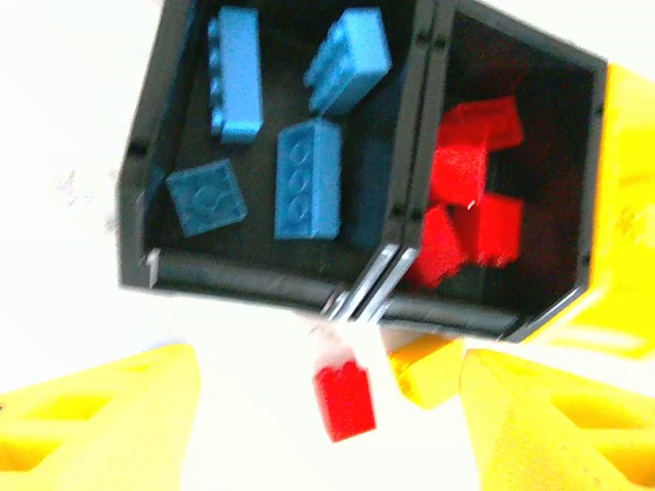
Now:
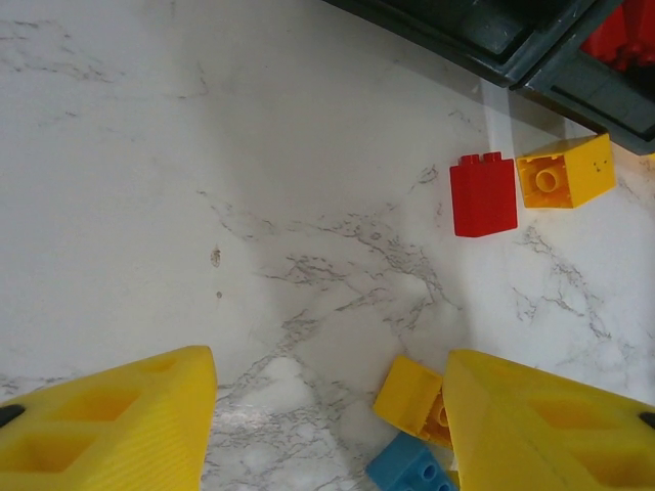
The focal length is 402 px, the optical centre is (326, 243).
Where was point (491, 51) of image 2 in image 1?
[317, 302]
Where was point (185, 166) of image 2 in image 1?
hidden
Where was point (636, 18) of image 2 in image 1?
[473, 236]
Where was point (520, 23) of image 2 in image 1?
[331, 283]
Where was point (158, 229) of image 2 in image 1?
hidden
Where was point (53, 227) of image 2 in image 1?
out of view
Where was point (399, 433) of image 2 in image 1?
out of view
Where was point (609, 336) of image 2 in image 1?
out of view
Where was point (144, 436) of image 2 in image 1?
on the gripper
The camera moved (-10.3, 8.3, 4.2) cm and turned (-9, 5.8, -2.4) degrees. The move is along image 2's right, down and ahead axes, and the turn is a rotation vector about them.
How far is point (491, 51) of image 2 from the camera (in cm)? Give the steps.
Match in image 1: (317, 302)
Lens distortion: small
Corrected for the turn = (317, 302) rotated by (9, -5.8, 2.4) degrees = (275, 237)
Parallax in x = 275 - 491 = -216 px
Pixels from centre = 275 - 326 = -51 px
Depth = (focal length * move right - pixels from centre * move ahead) / parallax = (402 * (-10.3) - (-51) * 4.2) / (-216) = (-4140.6 - (-214.2)) / (-216) = -3926.4 / (-216) = 18.2 cm
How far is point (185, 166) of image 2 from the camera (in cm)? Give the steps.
Match in image 1: hidden, so can't triangulate
Depth by eye: about 16.1 cm
